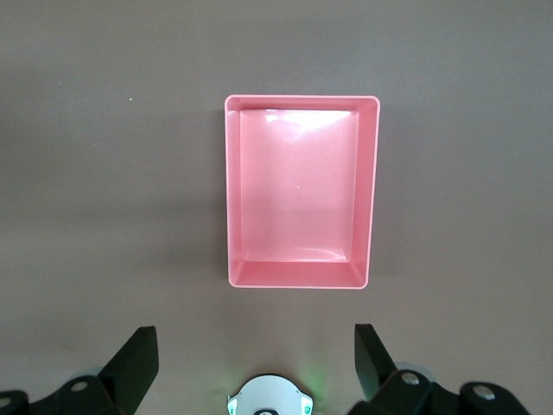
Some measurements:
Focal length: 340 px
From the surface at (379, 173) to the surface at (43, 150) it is 25.5 inches.
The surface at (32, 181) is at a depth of 25.8 inches.
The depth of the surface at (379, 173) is 24.9 inches.
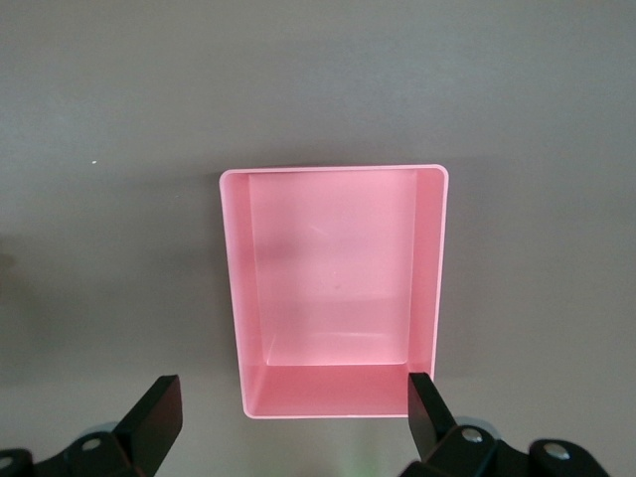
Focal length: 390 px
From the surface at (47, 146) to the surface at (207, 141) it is 8.3 inches.
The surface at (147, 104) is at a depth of 18.8 inches.
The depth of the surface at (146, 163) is 19.7 inches.
